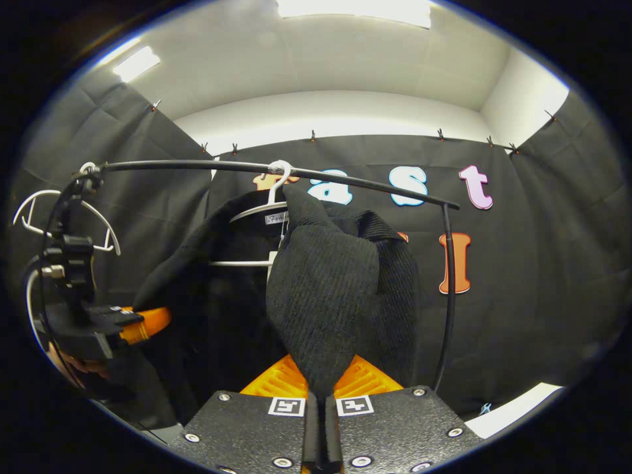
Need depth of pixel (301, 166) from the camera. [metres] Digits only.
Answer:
1.10
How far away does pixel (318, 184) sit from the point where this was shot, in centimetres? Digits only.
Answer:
103
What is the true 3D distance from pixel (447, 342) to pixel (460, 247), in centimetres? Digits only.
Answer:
55
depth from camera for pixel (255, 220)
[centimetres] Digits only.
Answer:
35
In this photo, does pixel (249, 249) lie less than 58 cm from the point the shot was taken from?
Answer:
Yes
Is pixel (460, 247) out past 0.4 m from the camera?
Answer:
Yes
